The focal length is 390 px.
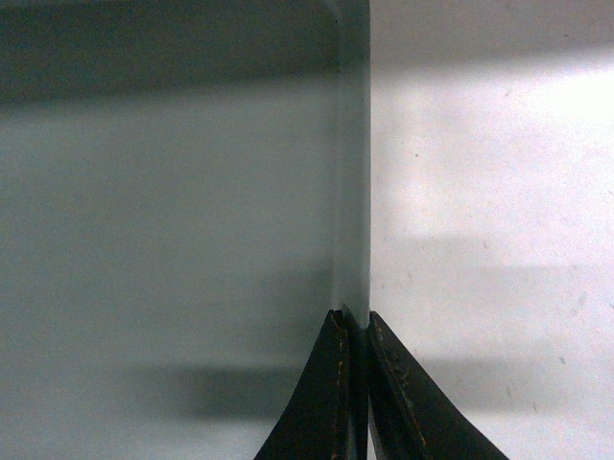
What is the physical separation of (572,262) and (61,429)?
15.7 centimetres

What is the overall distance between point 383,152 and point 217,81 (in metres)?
0.06

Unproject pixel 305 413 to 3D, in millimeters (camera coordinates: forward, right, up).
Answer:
(65, -1, -30)

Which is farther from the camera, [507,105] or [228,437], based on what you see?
[507,105]

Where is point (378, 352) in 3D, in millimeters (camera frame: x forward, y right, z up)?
(80, 14, -24)

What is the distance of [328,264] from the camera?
0.373 ft

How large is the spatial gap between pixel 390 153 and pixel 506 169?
38mm

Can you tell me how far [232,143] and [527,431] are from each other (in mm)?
121

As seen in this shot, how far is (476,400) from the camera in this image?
10.7 cm

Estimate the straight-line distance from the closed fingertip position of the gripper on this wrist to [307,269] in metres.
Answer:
0.02

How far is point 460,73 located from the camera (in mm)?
137

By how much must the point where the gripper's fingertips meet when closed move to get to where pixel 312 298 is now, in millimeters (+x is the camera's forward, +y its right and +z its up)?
(9, -9, 5)

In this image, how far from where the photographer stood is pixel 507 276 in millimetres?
118

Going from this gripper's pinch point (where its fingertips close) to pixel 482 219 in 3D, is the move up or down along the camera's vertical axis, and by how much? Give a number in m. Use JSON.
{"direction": "up", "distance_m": 0.028}

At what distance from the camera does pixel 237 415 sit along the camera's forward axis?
0.341 feet

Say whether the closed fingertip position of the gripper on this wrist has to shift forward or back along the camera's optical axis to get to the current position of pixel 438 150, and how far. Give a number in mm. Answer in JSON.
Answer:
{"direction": "forward", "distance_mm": 27}

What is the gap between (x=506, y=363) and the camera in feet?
0.36

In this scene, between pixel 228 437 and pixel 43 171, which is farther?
pixel 43 171

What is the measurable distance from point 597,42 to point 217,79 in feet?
0.43

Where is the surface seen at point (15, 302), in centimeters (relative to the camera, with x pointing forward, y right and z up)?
(12.1, -9.4, -2.1)

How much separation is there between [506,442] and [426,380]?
0.157 ft

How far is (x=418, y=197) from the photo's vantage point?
4.89 inches

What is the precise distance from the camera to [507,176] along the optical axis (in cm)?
12.5

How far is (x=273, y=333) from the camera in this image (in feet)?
0.35
